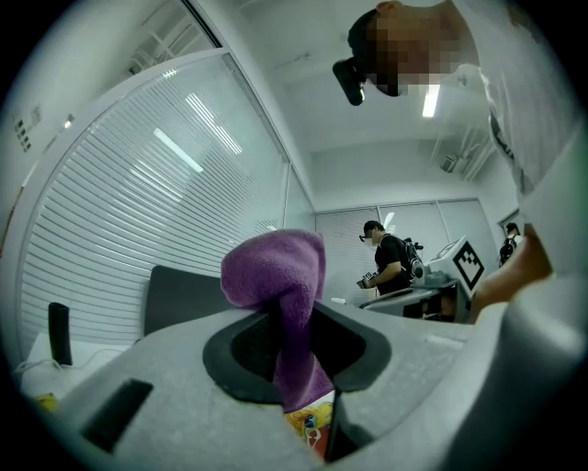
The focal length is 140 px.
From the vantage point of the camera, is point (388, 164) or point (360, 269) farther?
point (388, 164)

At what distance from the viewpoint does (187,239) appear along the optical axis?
0.44 m

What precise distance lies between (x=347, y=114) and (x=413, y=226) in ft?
7.74

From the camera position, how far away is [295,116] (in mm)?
1953

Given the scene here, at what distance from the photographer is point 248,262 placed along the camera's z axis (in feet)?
0.34

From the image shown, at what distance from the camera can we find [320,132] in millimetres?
2462

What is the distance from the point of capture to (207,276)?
460 millimetres

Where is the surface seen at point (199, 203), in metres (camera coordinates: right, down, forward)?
(-0.384, -0.121, 0.496)

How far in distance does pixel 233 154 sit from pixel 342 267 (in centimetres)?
213.4

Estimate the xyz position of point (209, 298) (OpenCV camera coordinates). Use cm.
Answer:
(-32.1, 24.9, 45.3)

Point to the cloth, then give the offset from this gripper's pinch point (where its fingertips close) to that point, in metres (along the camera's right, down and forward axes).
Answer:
[281, 303], offset (-0.017, -0.003, -0.016)

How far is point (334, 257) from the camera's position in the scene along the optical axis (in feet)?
7.50

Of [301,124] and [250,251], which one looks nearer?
[250,251]

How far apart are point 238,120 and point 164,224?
81.5 cm

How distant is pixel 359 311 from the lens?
0.249 ft

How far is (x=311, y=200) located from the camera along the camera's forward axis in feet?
7.89

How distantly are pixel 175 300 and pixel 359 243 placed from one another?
240.9 cm
